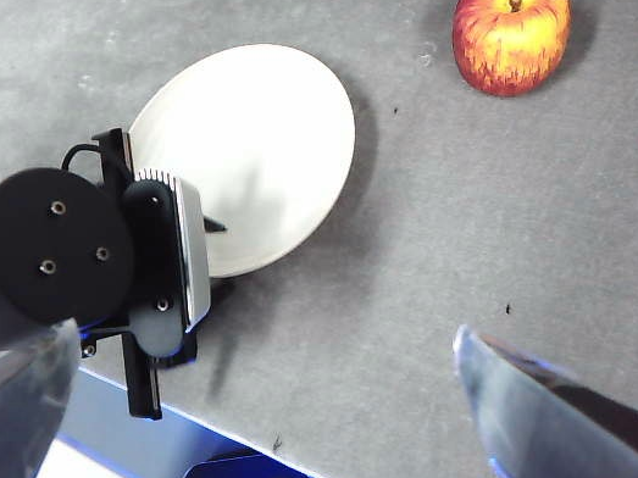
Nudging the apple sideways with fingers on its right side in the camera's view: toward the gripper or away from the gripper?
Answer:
toward the gripper
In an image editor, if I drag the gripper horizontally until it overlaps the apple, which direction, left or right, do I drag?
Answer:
right
